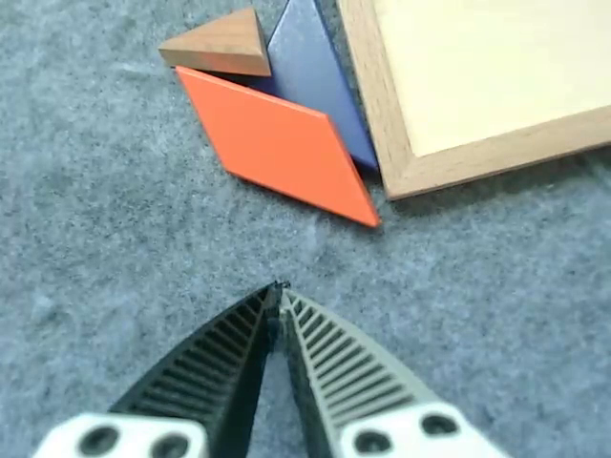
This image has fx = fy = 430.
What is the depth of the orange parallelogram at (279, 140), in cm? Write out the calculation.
Physical size ≈ 2.4 cm
Edge pixels: (262, 186), (293, 103)
Size in pixels = √((293 - 262)² + (186 - 103)²) = 89 px
Distance from the camera = focal length · physical size / size in pixels = 430 · 2.4 / 89 = 11.6 cm
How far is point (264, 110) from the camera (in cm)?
11.8
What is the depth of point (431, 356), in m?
0.122
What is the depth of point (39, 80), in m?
0.148
